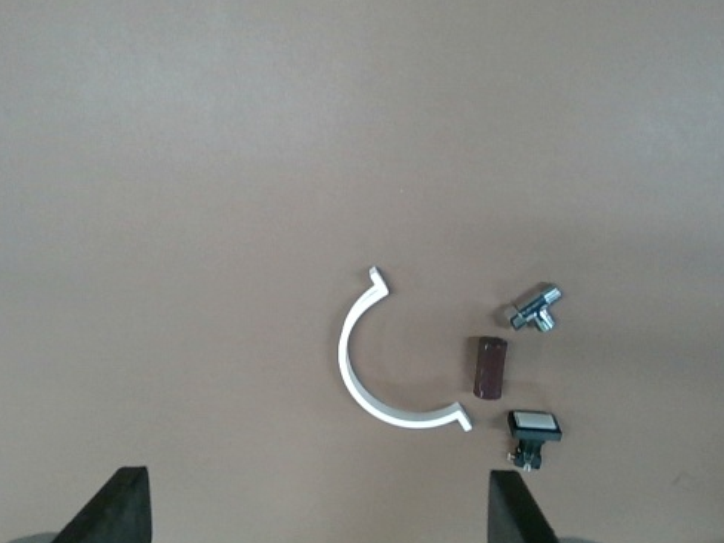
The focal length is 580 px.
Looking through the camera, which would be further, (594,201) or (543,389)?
(543,389)

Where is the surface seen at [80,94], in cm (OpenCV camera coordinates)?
(-28.3, -17.8, 57.6)

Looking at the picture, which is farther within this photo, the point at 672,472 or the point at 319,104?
the point at 672,472

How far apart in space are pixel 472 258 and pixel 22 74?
0.491 m

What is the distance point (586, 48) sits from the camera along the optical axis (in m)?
0.545

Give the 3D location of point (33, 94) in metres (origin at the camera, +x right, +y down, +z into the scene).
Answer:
(-0.333, -0.180, 0.578)

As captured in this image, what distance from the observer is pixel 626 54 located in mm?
545

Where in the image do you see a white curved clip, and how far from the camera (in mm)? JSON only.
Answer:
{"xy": [352, 380], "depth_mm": 603}

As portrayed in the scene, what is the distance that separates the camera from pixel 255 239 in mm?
598

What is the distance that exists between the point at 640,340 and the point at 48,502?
70.4cm

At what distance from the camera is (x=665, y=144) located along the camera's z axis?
0.560 meters

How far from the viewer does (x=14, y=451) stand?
66.4 cm

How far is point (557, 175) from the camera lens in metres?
0.571

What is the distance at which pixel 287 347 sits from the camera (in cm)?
62.1

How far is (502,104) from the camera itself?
22.02 inches

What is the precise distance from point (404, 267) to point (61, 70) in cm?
39.8

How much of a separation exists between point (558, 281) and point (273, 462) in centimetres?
37.2
